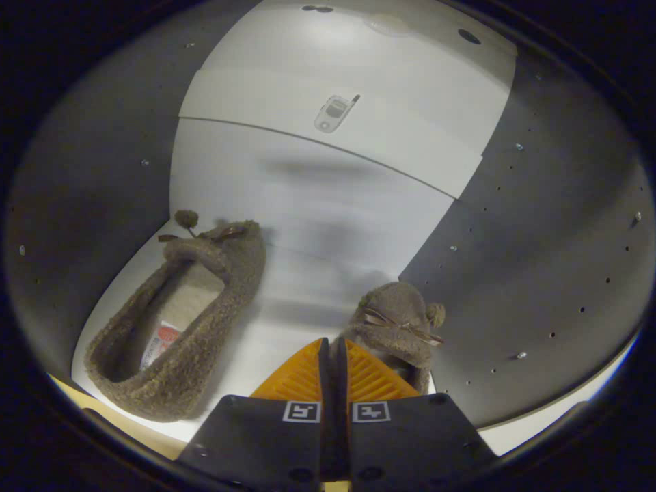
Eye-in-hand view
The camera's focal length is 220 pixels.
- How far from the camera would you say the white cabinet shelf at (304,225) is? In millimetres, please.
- 266 millimetres
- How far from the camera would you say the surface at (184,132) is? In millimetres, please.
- 181 millimetres
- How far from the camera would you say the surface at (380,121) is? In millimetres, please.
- 192 millimetres
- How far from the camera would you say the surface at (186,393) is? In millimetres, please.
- 74 millimetres
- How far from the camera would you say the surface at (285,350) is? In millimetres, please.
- 168 millimetres
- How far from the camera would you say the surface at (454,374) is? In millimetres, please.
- 154 millimetres
